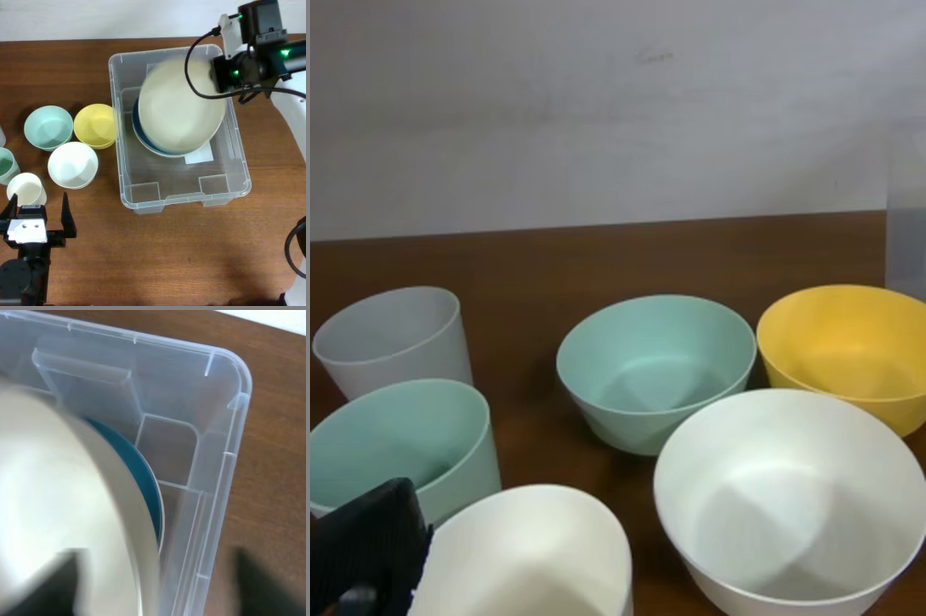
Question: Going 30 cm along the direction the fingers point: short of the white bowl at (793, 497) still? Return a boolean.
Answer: False

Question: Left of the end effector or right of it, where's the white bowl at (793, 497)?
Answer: Right.

